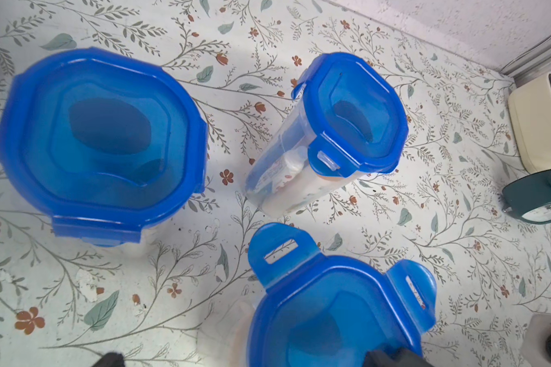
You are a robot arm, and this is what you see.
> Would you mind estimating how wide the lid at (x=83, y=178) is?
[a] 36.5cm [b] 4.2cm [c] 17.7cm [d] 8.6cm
d
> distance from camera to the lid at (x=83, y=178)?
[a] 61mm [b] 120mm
b
